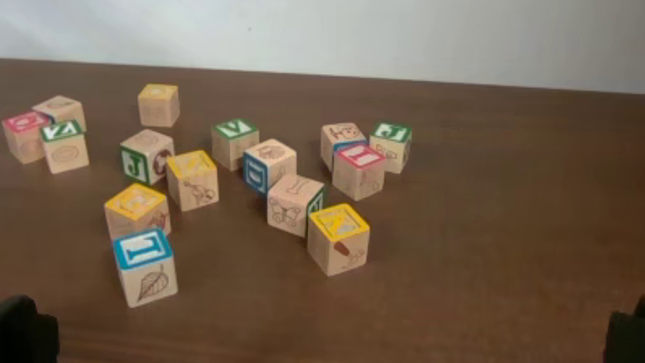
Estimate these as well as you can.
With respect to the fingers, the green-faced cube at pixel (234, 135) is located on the left.
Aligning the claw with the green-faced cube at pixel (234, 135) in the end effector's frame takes 59 millimetres left and 108 millimetres down.
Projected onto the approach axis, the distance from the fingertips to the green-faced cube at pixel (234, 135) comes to 323 millimetres.
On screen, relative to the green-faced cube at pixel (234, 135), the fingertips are lower.
